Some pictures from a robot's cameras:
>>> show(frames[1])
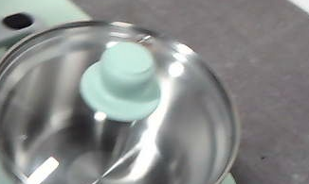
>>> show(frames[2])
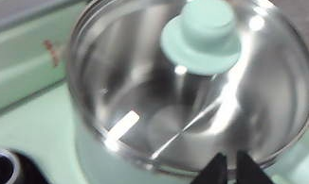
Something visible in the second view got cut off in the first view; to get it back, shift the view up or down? Down.
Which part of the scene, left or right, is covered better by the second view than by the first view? Left.
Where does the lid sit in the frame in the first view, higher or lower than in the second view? Lower.
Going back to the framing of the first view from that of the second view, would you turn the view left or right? Right.
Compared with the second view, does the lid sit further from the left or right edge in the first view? Right.
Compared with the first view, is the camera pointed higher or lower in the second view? Lower.
